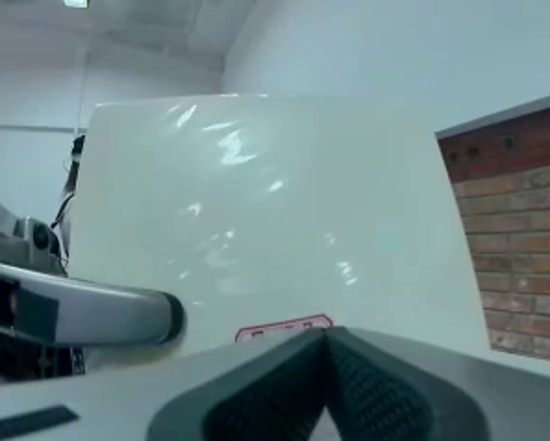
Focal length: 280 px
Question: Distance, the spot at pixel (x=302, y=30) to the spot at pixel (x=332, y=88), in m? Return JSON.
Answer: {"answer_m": 0.54}

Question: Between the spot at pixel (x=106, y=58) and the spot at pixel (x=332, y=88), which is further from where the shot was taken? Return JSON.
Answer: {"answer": "spot at pixel (x=106, y=58)"}

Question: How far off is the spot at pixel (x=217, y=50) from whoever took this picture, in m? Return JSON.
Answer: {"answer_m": 2.81}

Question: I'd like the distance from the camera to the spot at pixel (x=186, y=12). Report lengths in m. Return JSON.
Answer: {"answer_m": 2.21}

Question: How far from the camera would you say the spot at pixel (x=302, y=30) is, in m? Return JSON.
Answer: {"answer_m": 1.35}

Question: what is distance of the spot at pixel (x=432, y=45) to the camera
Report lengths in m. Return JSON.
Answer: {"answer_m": 0.65}

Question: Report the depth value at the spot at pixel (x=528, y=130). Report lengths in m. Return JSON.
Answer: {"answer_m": 0.54}

